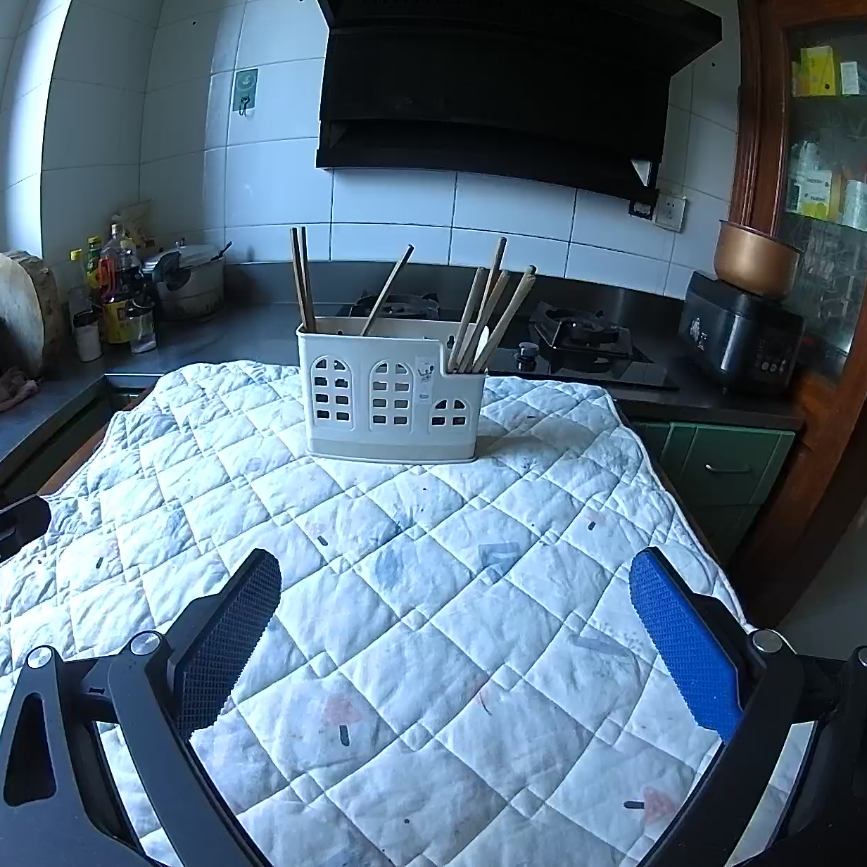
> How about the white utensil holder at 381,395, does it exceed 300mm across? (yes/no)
no
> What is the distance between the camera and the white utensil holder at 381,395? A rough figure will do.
0.44m from the camera.
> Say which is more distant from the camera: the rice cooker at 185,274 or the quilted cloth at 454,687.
The more distant is the rice cooker.
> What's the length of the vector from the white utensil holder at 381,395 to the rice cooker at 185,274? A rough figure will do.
Best guess: 0.80m.
